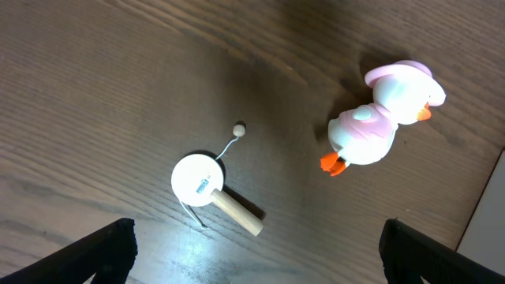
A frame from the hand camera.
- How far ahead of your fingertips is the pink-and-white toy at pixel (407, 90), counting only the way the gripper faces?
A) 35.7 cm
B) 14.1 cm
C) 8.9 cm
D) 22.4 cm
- B) 14.1 cm
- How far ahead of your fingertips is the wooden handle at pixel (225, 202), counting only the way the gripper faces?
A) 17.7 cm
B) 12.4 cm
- B) 12.4 cm
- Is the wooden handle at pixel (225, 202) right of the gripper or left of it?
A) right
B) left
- B) left
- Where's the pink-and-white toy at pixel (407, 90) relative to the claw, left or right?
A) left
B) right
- B) right
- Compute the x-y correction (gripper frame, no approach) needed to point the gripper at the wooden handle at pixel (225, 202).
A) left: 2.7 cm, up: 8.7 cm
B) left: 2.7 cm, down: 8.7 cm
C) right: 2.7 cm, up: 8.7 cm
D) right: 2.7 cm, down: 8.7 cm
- B) left: 2.7 cm, down: 8.7 cm
